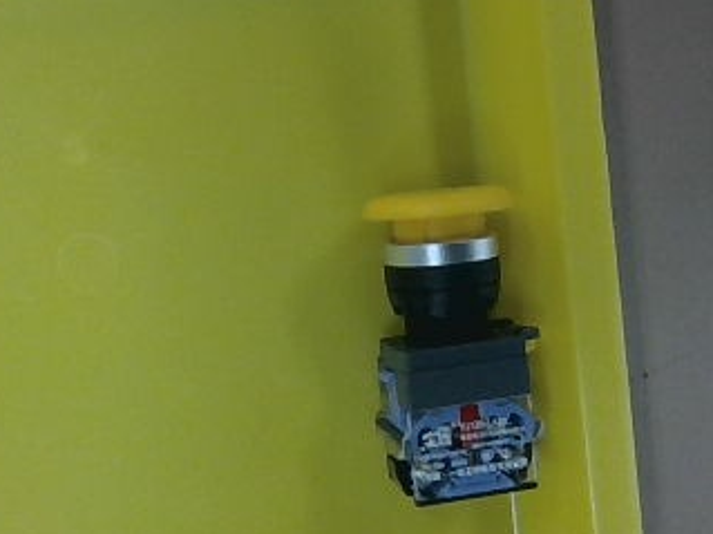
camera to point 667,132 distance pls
roughly 29.8 centimetres
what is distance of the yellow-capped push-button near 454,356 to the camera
roughly 25.7 centimetres
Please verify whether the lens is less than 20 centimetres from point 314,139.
no
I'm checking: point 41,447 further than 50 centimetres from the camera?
no
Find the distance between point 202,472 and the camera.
roughly 27.3 centimetres
